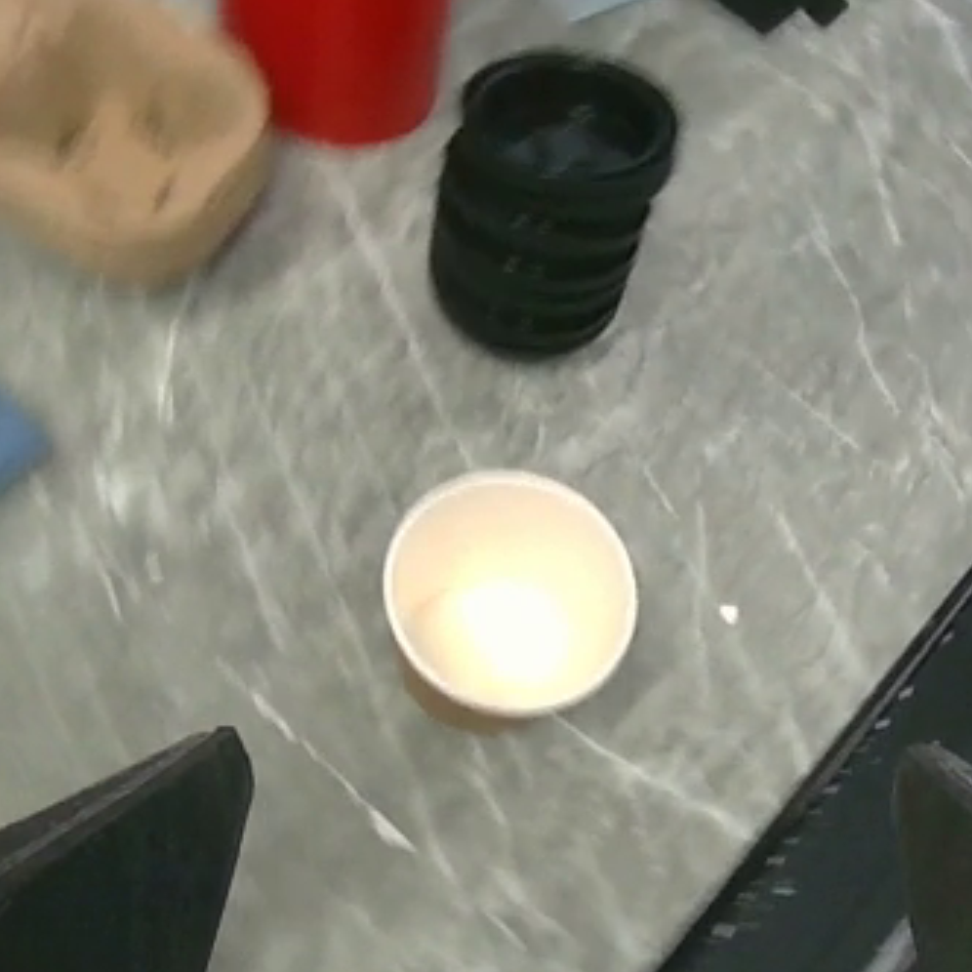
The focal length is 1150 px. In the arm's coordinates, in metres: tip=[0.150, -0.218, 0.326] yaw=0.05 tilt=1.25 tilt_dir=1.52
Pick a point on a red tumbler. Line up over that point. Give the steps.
Red tumbler: pixel (338, 7)
Spot straight below the gripper: (348, 952)
Offset right in the image ≈ -0.046 m
Offset up in the image ≈ 0.363 m
Image right, in the arm's axes = (cos(yaw), sin(yaw)) = (cos(0.05), sin(0.05)) = (0.999, 0.050)
Image up, in the arm's axes = (-sin(yaw), cos(yaw)) = (-0.050, 0.999)
Move = offset right × image right + offset up × image up = -0.046 × (0.999, 0.050) + 0.363 × (-0.050, 0.999) = (-0.064, 0.360) m
New position = tip + move = (0.150, -0.218) + (-0.064, 0.360) = (0.086, 0.142) m
Length of the move = √((-0.064)² + 0.360²) = 0.366 m
Lined up before the move (within 0.02 m)? 0.366 ≥ 0.02, so no
